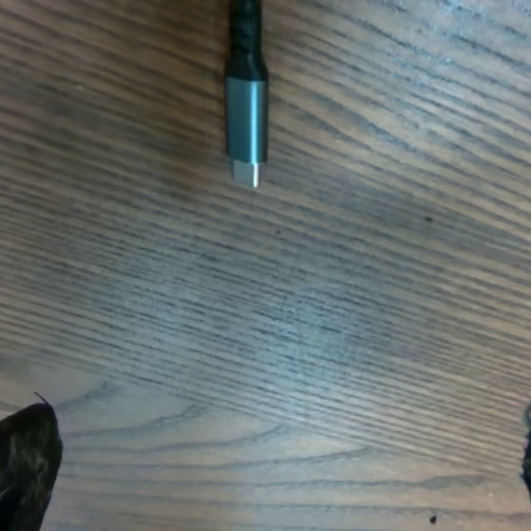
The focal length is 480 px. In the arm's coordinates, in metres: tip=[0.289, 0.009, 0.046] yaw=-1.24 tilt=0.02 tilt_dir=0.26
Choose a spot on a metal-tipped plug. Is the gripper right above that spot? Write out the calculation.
Metal-tipped plug: at (247, 73)
Spot straight below the gripper: (296, 296)
Offset right in the picture ≈ -0.012 m
Offset up in the picture ≈ 0.064 m
Picture right, in the arm's axes = (cos(yaw), sin(yaw)) = (cos(-1.24), sin(-1.24)) = (0.325, -0.946)
Picture up, in the arm's axes = (-sin(yaw), cos(yaw)) = (0.946, 0.325)
Move = offset right × picture right + offset up × picture up = -0.012 × (0.325, -0.946) + 0.064 × (0.946, 0.325) = (0.057, 0.032) m
Target = tip + move = (0.289, 0.009) + (0.057, 0.032) = (0.346, 0.041) m
Distance to move = √(0.057² + 0.032²) = 0.065 m
Lined up (within 0.02 m)? 0.065 ≥ 0.02, so no
